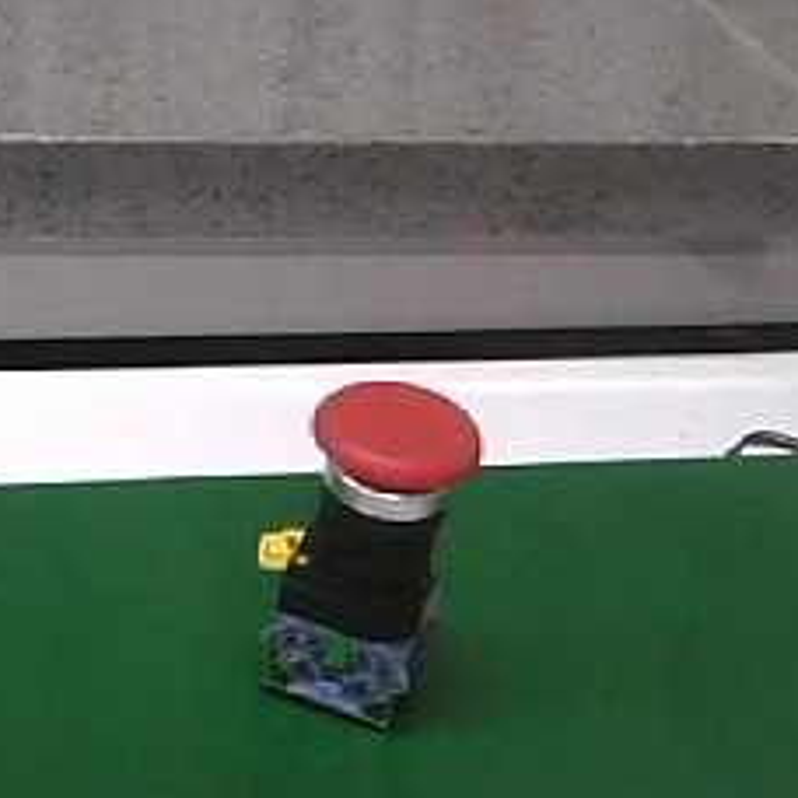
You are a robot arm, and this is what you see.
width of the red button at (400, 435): 3.7 cm
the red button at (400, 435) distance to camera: 38.2 cm
